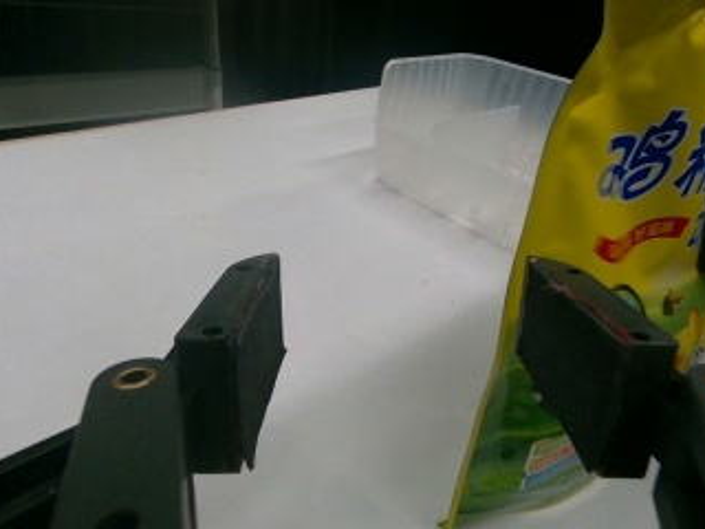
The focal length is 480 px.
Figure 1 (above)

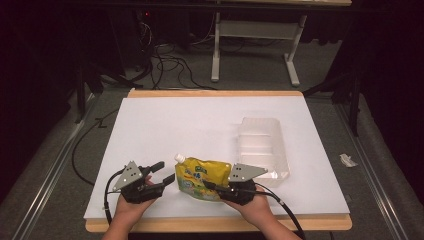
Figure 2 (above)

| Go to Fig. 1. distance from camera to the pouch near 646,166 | 4.8 inches |
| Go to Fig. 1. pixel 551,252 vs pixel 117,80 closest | Pixel 551,252 |
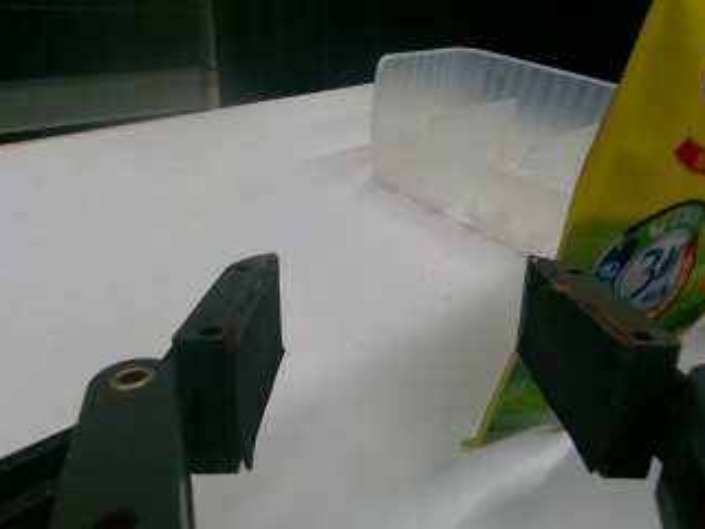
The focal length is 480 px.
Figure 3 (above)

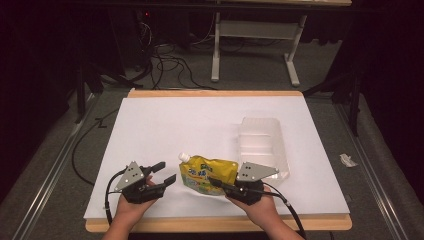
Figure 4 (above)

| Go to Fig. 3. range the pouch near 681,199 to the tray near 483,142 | 11.6 inches |
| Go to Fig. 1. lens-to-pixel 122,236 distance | 11.6 inches |
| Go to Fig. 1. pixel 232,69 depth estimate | 70.9 inches |
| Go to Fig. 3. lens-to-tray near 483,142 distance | 16.1 inches |
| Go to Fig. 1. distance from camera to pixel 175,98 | 68.1 inches |
